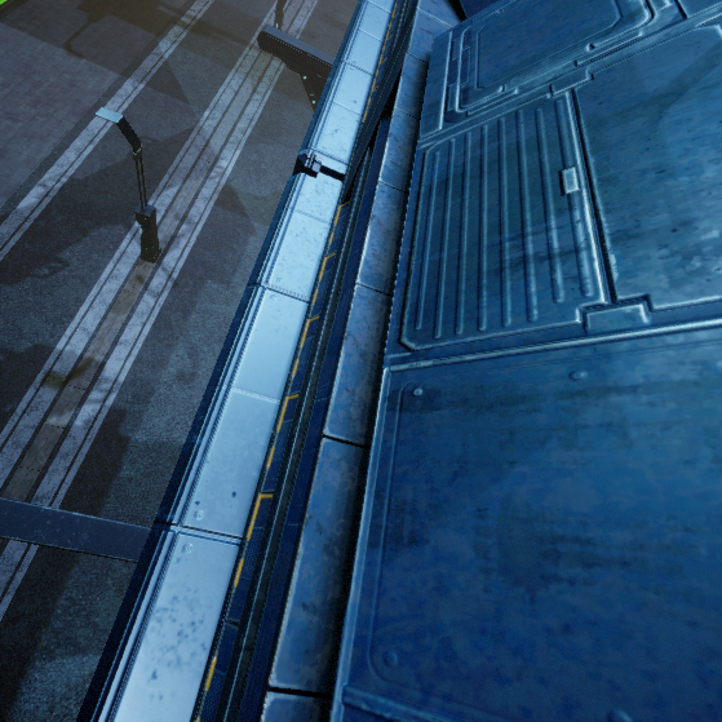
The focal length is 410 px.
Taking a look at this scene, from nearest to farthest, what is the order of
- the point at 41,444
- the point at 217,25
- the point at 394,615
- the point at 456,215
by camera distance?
the point at 394,615
the point at 456,215
the point at 41,444
the point at 217,25

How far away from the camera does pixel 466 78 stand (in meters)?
1.58

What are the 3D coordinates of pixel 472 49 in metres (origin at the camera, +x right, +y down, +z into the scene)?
(0.47, -1.32, 1.68)

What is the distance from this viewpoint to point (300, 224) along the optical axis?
3.04m

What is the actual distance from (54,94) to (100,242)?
7708mm

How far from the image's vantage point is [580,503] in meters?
0.70

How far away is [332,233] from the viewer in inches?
109

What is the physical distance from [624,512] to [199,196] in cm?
1951

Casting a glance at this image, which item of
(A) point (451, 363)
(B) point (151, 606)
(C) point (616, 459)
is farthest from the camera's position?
(B) point (151, 606)

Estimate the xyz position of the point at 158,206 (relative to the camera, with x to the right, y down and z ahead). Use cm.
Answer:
(-816, -628, 1634)

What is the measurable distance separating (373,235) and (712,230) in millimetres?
898

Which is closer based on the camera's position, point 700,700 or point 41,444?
point 700,700

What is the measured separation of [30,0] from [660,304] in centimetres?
2881

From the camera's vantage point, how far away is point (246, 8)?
23.8 metres

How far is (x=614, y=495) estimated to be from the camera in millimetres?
682

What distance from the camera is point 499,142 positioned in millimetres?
1280

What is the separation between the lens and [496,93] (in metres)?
1.42

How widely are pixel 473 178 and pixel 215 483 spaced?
1.85 m

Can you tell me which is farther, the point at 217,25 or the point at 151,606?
the point at 217,25

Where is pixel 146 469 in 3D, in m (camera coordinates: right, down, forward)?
(-6.45, 3.22, 12.64)

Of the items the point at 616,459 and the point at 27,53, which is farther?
the point at 27,53

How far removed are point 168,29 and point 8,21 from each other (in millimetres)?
6810

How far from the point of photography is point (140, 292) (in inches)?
578
